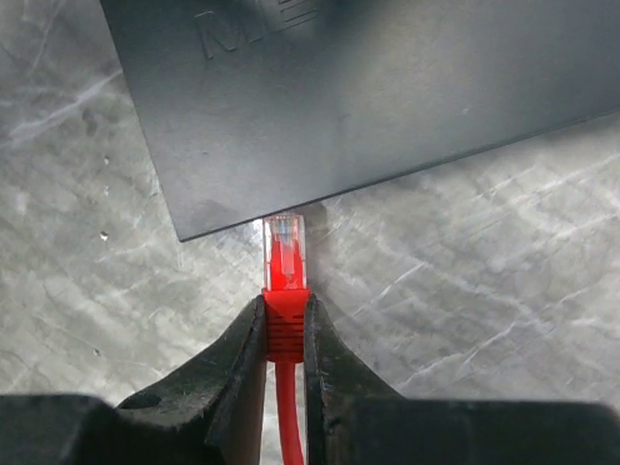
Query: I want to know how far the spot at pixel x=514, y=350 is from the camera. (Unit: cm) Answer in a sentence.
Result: The depth of the spot at pixel x=514, y=350 is 15.2 centimeters.
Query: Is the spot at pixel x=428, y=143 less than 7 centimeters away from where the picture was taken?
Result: No
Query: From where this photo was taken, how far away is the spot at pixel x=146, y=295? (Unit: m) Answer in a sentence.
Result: The spot at pixel x=146, y=295 appears at a camera distance of 0.172 meters.
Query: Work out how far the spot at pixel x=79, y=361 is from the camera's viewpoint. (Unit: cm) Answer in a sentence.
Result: The distance between the lens and the spot at pixel x=79, y=361 is 18.1 centimeters.
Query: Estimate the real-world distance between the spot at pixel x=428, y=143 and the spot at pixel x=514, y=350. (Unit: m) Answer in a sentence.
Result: The distance from the spot at pixel x=428, y=143 to the spot at pixel x=514, y=350 is 0.074 meters.
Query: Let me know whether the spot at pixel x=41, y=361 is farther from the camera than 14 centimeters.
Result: Yes
